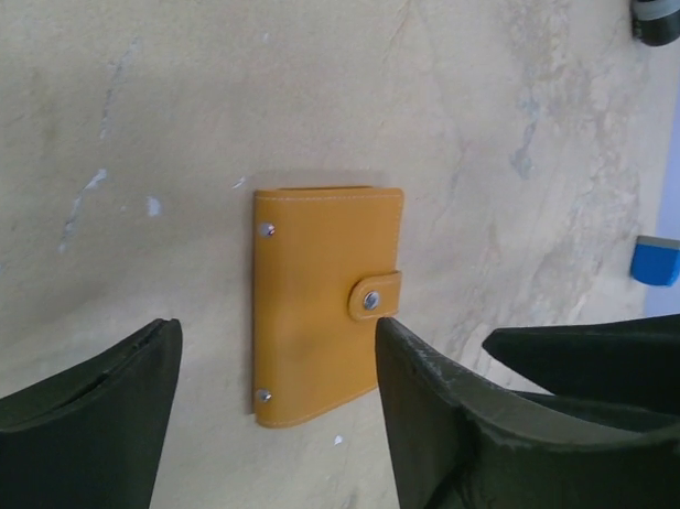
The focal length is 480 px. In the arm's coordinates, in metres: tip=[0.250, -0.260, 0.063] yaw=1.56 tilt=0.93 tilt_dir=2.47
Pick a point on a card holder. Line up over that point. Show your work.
Card holder: at (324, 274)
Going straight down, the gripper lands at: (197, 297)
Gap right in the picture ≈ 0.052 m
Gap up in the picture ≈ 0.006 m
Picture right, in the arm's axes = (cos(yaw), sin(yaw)) = (cos(1.56), sin(1.56)) = (0.011, 1.000)
Picture up, in the arm's axes = (-sin(yaw), cos(yaw)) = (-1.000, 0.011)
Move = gap right · picture right + gap up · picture up = 0.052 · (0.011, 1.000) + 0.006 · (-1.000, 0.011) = (-0.005, 0.052) m
Target = tip + move = (0.250, -0.260) + (-0.005, 0.052) = (0.245, -0.208) m
Distance to move = √((-0.005)² + 0.052²) = 0.052 m
Lined up already (within 0.02 m)? 0.052 ≥ 0.02, so no
